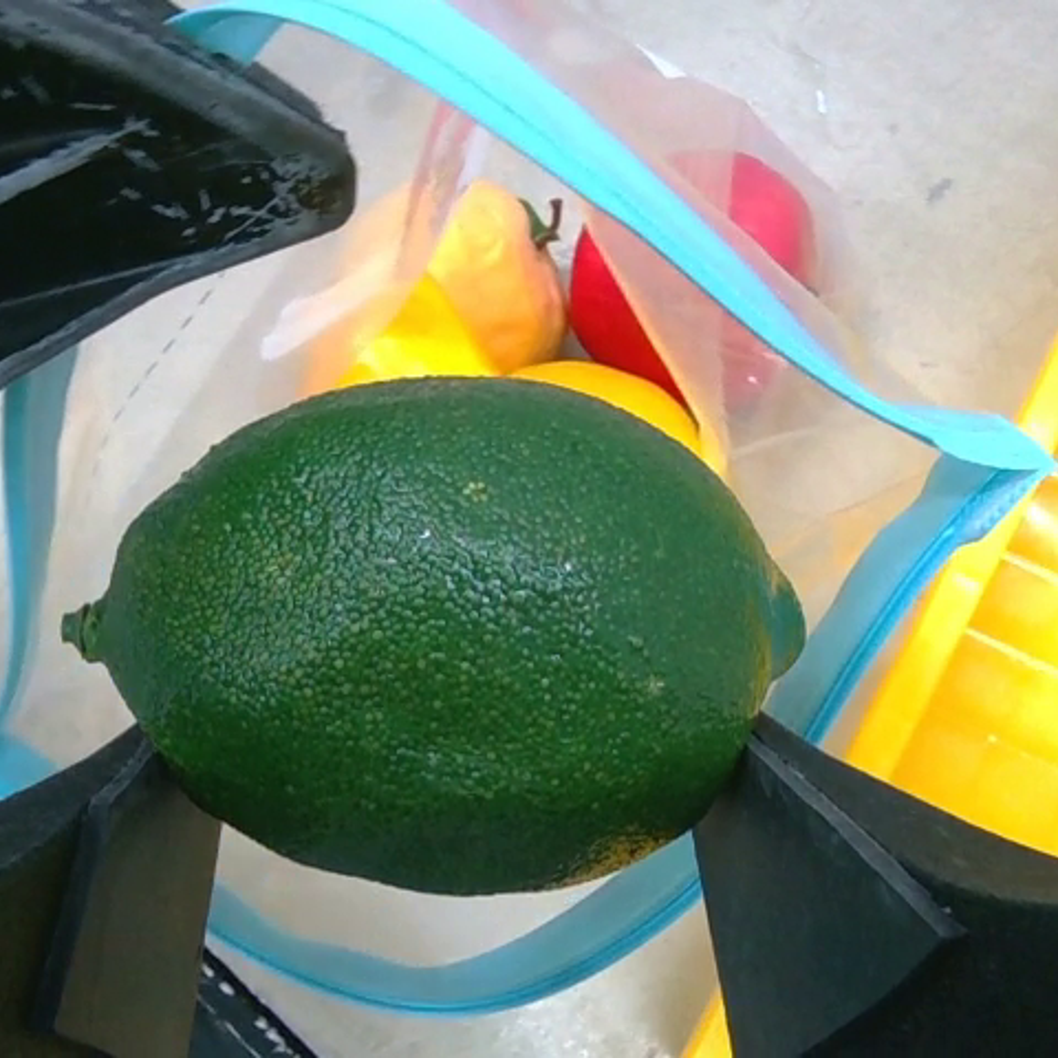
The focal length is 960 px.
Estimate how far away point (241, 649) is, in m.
0.096
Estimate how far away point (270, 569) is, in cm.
9.6
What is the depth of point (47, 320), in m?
0.117
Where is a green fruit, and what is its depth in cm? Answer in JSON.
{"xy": [435, 629], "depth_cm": 9.4}
